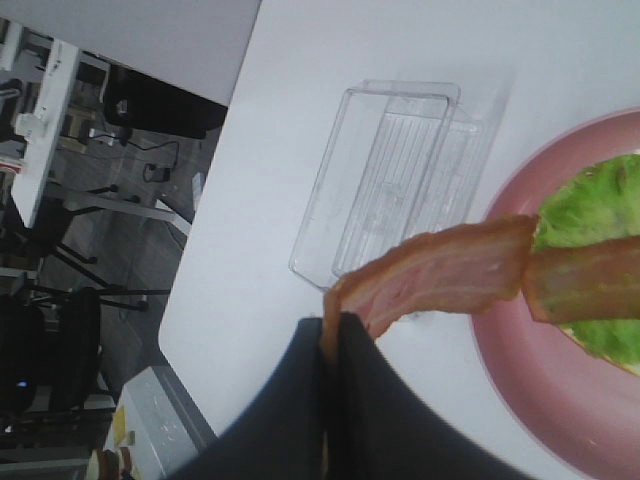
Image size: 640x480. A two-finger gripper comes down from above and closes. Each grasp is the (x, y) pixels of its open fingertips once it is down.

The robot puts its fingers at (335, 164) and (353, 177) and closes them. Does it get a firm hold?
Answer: Yes

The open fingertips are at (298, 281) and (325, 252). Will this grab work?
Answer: Yes

